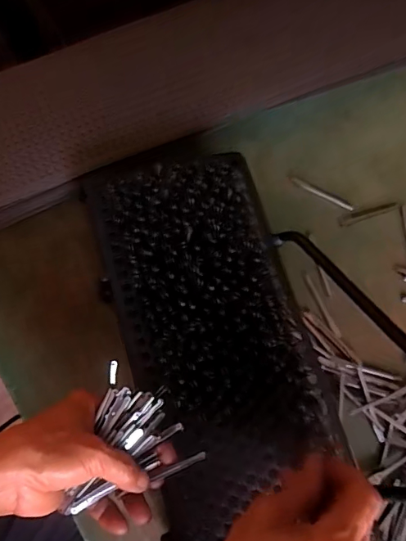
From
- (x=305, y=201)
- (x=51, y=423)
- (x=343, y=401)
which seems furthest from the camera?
(x=305, y=201)

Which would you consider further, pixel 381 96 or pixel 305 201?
pixel 381 96

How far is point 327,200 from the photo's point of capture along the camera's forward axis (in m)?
0.552

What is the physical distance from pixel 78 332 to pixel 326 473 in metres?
0.233

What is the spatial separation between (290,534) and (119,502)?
11.4 centimetres

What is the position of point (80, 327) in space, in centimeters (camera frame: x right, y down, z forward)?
(-11.3, 5.2, 42.3)

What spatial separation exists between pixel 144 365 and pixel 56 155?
0.224 metres

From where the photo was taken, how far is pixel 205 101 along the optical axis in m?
0.532

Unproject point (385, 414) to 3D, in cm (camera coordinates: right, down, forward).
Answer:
(16.0, 13.4, 46.6)

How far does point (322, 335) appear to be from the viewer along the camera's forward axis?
48.2cm

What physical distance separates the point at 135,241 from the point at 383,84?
14.62 inches

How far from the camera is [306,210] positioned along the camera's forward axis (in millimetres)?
542

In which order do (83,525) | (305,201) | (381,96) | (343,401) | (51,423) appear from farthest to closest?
(381,96)
(305,201)
(343,401)
(83,525)
(51,423)

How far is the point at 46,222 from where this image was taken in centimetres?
46.6

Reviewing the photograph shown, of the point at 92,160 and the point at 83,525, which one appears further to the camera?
the point at 92,160

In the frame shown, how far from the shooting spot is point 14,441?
260 mm

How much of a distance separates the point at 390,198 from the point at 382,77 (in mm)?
147

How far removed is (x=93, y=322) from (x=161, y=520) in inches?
7.19

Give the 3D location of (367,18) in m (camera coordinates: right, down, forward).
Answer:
(0.169, -0.271, 0.616)

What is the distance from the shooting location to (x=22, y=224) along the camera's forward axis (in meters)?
0.459

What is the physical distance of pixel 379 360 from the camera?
1.602 feet

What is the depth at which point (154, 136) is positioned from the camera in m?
0.495

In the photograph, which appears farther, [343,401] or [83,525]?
[343,401]
